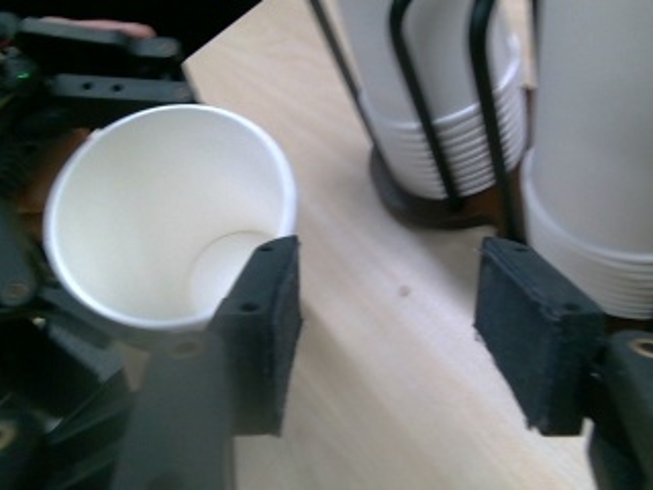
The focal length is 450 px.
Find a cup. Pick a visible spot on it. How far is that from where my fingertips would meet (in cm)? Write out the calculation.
Where the fingertips would meet: at (385, 270), depth ≈ 11.2 cm
Cup: at (174, 190), depth ≈ 16.6 cm
Forward = object depth - fingertip depth = 16.6 - 11.2 = 5.4 cm
Right of the fingertips ≈ -7.5 cm
Down from the fingertips ≈ -2.7 cm
Straight-line distance = √(forward² + right² + down²) = √(5.4² + (-7.5)² + (-2.7)²) = 9.6 cm
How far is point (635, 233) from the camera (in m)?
0.130
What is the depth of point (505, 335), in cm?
8.8
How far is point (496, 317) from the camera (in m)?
0.091
